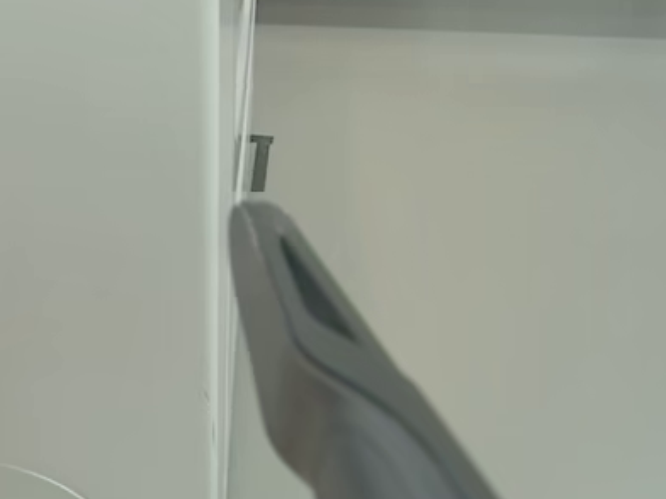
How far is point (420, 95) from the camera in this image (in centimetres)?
83.0

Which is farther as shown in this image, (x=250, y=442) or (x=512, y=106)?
(x=512, y=106)

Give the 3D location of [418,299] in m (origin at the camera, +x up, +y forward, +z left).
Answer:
(-0.033, 0.653, -0.055)

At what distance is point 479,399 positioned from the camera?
1.964 feet

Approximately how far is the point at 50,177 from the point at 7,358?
9.9 centimetres

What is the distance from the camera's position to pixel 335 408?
0.080m

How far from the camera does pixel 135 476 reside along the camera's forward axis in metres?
0.368

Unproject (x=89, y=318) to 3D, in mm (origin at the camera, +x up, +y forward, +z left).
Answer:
(-26, 293, 83)

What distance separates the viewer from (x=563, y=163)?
780mm

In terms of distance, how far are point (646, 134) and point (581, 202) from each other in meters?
0.114

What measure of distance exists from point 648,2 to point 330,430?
0.981m

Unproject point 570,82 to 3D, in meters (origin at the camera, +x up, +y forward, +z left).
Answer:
(0.155, 0.864, -0.206)

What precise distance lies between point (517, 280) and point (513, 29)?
1.131 feet

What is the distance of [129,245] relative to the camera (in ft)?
0.878

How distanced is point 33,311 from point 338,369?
23.1cm

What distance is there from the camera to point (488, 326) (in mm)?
644

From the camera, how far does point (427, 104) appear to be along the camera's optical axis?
0.823 meters

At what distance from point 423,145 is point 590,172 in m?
0.125

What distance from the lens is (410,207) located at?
72.0 cm
